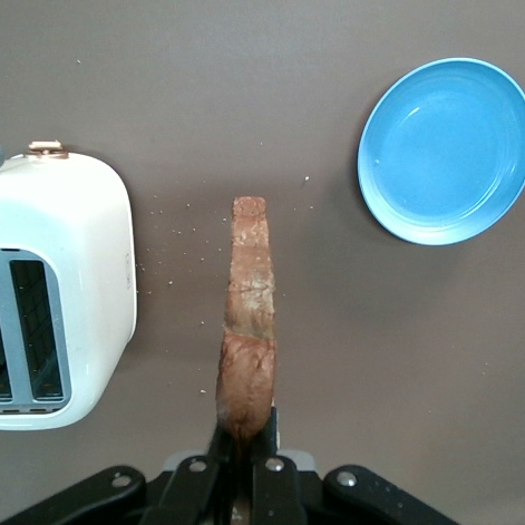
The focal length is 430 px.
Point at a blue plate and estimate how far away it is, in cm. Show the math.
Position in the image: (448, 151)
Endpoints: (377, 221), (516, 82)
Size in the image = sqrt((516 - 377)**2 + (221 - 82)**2) = 197 px
True size ~ 19.9 cm
Distance = focal length * true size / size in the image = 430 * 19.9 / 197 = 43.4 cm
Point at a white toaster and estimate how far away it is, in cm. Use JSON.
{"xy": [20, 291], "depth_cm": 33.9}
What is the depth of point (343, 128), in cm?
47.0
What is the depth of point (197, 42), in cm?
42.8
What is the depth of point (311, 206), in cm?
49.5
